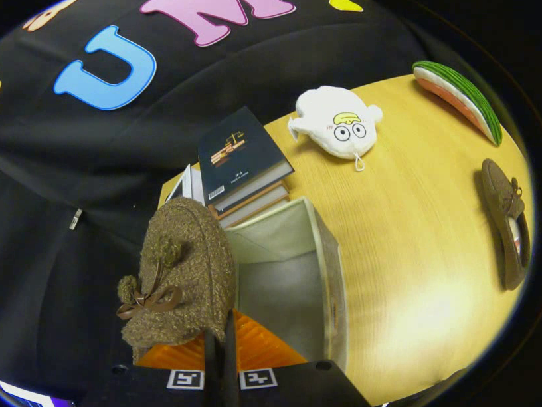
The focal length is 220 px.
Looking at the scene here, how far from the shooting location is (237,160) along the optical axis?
0.401m

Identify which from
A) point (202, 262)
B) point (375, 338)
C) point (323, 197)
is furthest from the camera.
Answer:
point (323, 197)

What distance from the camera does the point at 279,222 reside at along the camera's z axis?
25.9 centimetres

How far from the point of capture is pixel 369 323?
256 mm

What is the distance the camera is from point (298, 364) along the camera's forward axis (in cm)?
6.3

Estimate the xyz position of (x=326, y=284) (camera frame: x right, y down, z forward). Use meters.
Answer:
(0.049, 0.074, 0.165)

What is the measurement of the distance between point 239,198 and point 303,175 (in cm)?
16.9

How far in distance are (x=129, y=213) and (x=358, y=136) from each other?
0.964 m

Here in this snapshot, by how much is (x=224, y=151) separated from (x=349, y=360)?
19.46 inches

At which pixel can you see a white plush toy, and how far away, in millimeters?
[335,124], 370 millimeters

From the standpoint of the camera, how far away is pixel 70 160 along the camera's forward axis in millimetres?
559

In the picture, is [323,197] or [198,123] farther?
[198,123]

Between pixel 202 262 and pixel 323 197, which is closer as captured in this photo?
pixel 202 262

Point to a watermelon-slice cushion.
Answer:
(457, 100)

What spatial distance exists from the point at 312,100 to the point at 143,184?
75.9 cm

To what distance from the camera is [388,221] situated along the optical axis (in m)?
0.331

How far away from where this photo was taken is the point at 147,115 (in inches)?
22.71

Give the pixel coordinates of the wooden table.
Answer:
(422, 255)

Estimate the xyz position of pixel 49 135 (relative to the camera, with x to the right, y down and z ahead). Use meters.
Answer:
(-0.751, -0.326, 0.431)

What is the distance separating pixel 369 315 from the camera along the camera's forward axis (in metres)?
0.263
